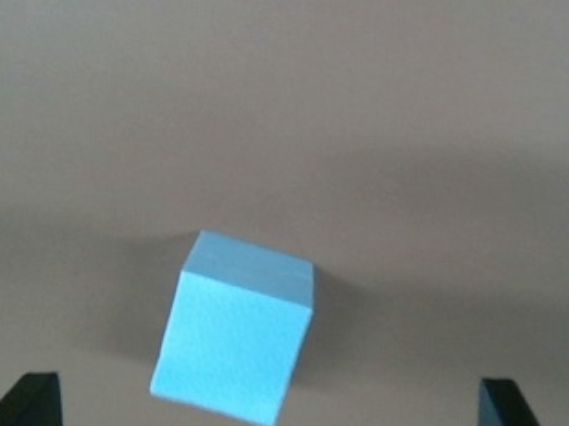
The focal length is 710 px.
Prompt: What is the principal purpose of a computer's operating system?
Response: An operating system manages the computer's hardware and provides services that allow other programs to run.

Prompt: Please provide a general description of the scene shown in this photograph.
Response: A single light blue block rests on a plain greyish-brown surface, with soft shadows extending to either side of it. The dark tips of what appear to be gripper fingers are visible at the lower left and lower right edges of the image.

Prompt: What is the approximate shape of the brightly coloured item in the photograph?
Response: Roughly a cube

Prompt: Relative to the camera, is the blue block at (x=234, y=324) farther off than pixel (x=123, y=210)? Return a boolean.
Response: False

Prompt: how far between pixel (x=524, y=134) and pixel (x=123, y=210)
Give it in inches. A rough figure will do. Answer in a sentence.
Response: Pixel (x=123, y=210) lies at a distance from pixel (x=524, y=134) of about 8 inches.

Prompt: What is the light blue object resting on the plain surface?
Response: A block

Prompt: Give me the depth of pixel (x=256, y=92). Give it in inches. A rough figure will do. Tell me briefly.
Response: Pixel (x=256, y=92) appears at a camera distance of 14 inches.

Prompt: Estimate the real-world distance between pixel (x=423, y=313) and the blue block at (x=234, y=324). Give it in inches. A rough figure will do. Answer in a sentence.
Response: The estimated distance from the blue block at (x=234, y=324) to pixel (x=423, y=313) is 4 inches.

